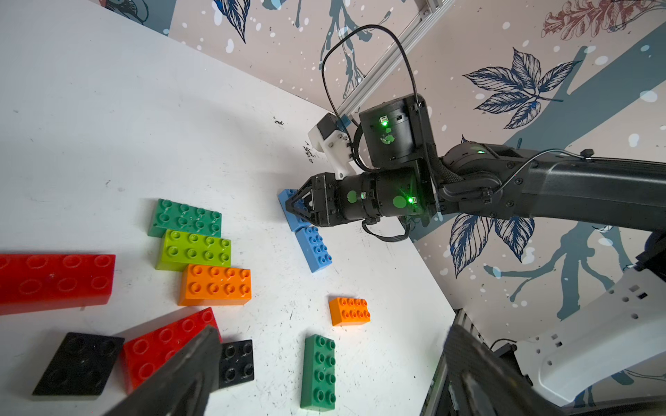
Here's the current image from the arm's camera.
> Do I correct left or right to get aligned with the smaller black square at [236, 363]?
Left.
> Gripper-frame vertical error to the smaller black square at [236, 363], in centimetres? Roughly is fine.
Down: 12 centimetres.
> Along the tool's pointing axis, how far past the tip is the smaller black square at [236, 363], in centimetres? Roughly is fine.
6 centimetres.
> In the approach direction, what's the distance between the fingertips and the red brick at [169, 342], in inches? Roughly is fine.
2 inches.
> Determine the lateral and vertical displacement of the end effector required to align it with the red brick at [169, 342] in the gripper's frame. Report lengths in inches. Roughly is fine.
Left: 5 inches / down: 3 inches.
